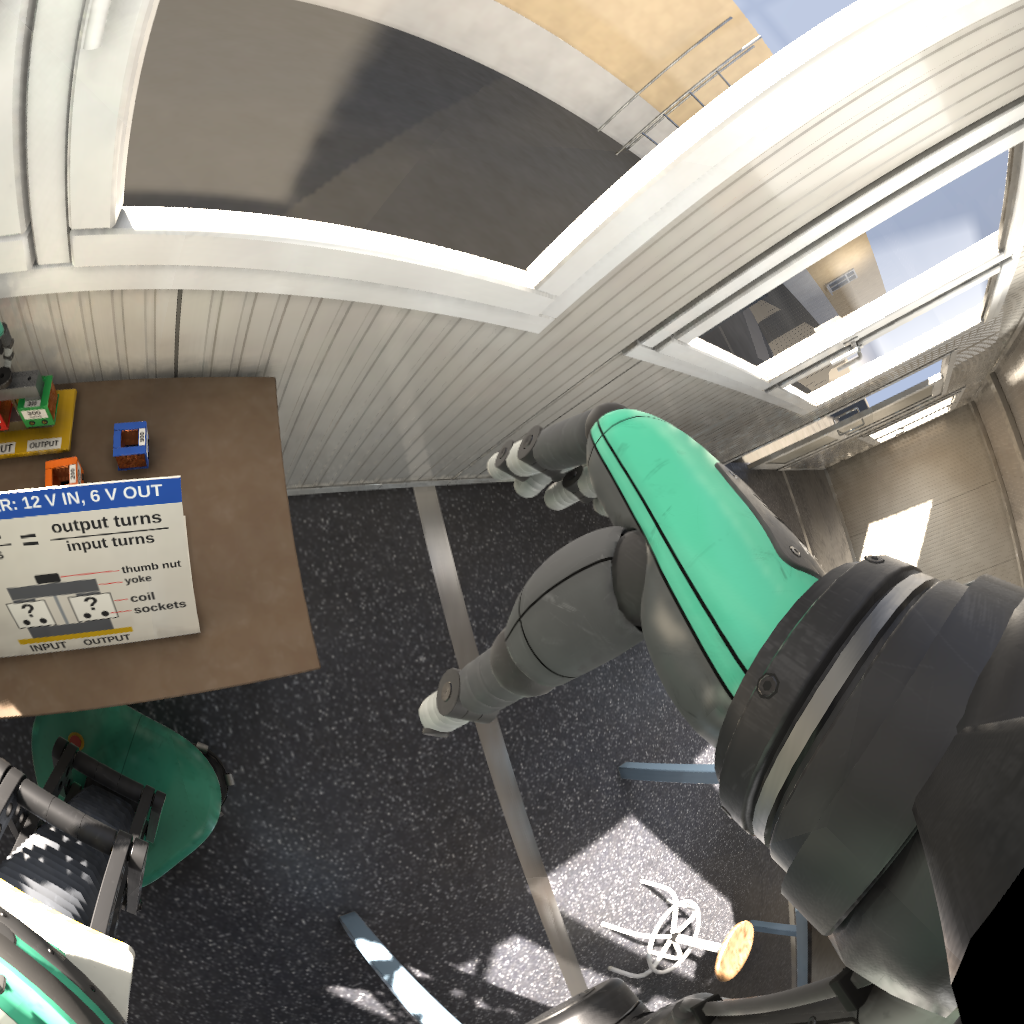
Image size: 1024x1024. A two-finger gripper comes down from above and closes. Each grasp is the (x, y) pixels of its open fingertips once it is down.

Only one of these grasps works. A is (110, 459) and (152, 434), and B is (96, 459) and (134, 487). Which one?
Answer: A

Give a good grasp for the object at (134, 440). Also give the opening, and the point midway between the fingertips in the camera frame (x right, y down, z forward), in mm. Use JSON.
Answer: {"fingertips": [[110, 448], [152, 445]], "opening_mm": 77, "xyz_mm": [-622, -106, 579]}

